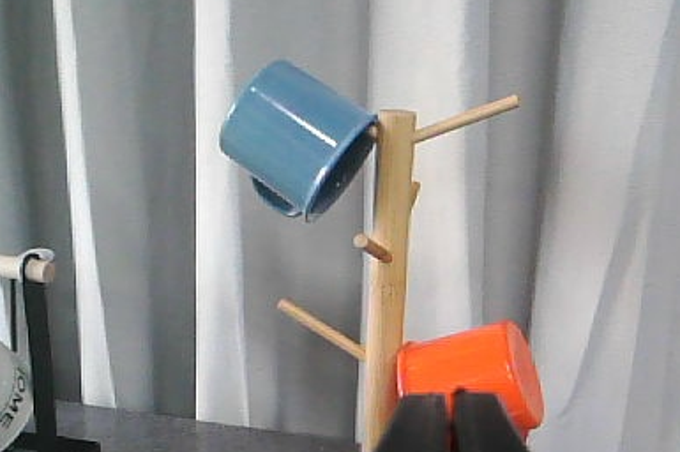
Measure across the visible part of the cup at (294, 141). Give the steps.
Actual size ≈ 7.8 cm
Endpoints: (236, 102), (350, 179)
Size in pixels = √((350 - 236)² + (179 - 102)²) = 138 px
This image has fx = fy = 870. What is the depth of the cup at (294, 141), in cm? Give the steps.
Depth = focal length · actual size / size in pixels = 870 · 7.8 / 138 = 49.2 cm
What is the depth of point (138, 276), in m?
0.72
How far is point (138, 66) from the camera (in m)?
0.68
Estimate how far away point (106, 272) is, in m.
0.71
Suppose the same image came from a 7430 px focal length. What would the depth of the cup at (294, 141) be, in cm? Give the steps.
Depth = focal length · actual size / size in pixels = 7430 · 7.8 / 138 = 420.0 cm
